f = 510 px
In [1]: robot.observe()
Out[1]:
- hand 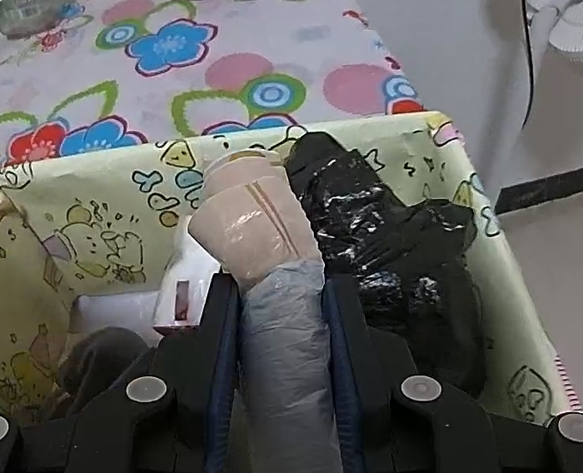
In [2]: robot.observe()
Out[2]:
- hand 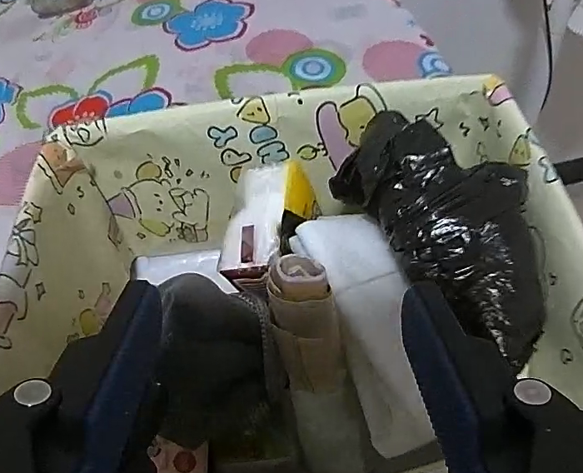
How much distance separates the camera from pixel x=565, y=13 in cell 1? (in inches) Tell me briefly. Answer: Looks like 21.9 inches.
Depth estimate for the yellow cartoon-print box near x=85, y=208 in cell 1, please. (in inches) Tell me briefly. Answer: 7.9 inches from the camera.
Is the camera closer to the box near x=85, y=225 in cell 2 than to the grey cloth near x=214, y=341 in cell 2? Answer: Nope
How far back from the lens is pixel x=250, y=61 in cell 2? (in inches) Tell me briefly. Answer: Approximately 15.1 inches.
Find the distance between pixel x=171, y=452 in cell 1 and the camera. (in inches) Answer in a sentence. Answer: That's 2.9 inches.
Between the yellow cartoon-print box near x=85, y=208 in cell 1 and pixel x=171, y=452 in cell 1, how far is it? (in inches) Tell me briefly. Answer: About 5.9 inches apart.
